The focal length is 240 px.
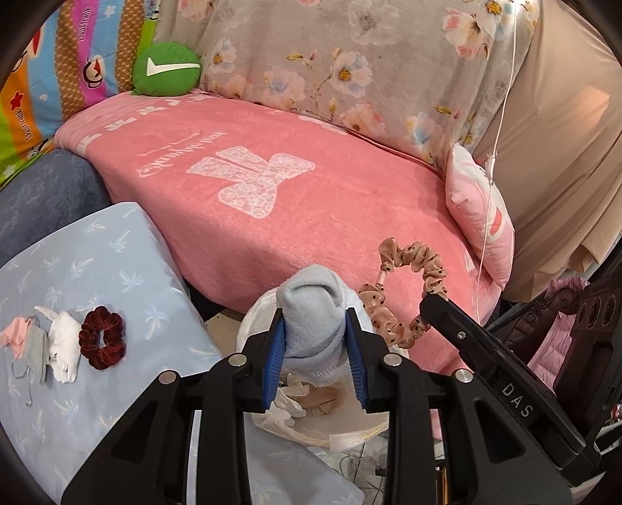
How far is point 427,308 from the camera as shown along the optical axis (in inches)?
5.66

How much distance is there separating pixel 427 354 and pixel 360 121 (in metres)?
0.806

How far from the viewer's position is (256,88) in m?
0.816

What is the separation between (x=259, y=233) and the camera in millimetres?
377

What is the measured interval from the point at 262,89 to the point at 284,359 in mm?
1041

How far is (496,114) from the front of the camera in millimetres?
546

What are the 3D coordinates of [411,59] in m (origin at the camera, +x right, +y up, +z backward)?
(0.317, 0.650, -0.553)

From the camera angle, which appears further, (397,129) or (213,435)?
(397,129)

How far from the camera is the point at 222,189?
16.04 inches

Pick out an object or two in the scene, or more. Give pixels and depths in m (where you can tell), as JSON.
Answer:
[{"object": "grey cloth", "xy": [36, 350]}, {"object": "green round cushion", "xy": [167, 70]}, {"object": "pink cloth", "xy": [16, 336]}, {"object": "pink pillow", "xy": [482, 222], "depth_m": 0.511}, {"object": "rolled grey sock", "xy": [313, 311], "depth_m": 0.102}, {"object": "hanging white cord", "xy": [502, 117]}]

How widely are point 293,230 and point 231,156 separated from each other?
10.44 inches

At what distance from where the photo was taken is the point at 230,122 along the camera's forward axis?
637 mm

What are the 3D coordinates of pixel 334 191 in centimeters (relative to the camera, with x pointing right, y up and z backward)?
(3.9, 13.9, -52.0)

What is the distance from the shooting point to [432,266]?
16.2 cm

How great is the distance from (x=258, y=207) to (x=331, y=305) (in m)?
0.341

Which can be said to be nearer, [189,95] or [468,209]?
[468,209]

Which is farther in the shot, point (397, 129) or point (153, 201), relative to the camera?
point (397, 129)

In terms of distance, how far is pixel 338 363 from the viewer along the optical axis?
0.370 ft
